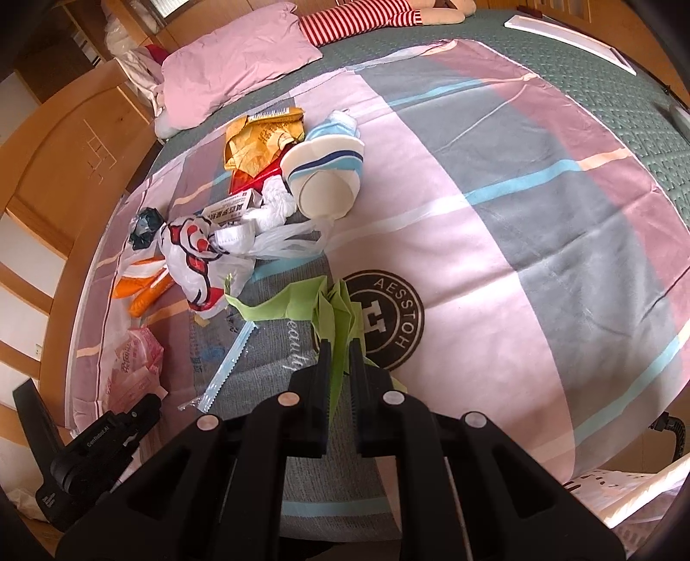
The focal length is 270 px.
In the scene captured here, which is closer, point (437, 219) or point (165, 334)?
point (437, 219)

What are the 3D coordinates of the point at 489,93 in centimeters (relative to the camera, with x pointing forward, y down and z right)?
(25.8, -26.0, 20.6)

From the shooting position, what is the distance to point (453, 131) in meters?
0.24

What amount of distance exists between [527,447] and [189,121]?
37.42 inches

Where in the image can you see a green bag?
[328,311]

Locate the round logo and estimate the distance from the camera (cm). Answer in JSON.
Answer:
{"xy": [384, 319], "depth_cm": 18.2}

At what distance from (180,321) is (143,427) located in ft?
0.41

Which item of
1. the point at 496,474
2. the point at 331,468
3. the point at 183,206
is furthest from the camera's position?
the point at 183,206

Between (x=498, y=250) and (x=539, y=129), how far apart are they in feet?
0.63

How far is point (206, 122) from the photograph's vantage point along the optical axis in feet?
1.93

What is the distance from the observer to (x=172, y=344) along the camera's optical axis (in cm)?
24.2

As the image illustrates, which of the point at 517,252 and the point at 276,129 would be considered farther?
the point at 276,129

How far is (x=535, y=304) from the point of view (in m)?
0.15

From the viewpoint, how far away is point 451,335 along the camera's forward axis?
16.1 centimetres

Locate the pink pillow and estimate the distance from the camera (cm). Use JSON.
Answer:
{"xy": [233, 74], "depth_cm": 52.8}

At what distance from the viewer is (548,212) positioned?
16.9 cm

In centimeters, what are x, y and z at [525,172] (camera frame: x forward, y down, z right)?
(19.2, -10.2, 17.4)

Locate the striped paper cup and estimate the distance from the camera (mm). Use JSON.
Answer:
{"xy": [324, 173], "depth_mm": 215}

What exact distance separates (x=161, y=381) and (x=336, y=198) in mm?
263

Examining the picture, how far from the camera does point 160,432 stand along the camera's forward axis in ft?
0.65

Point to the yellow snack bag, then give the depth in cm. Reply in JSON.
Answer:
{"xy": [259, 134], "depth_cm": 24.4}

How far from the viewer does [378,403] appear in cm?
7.9
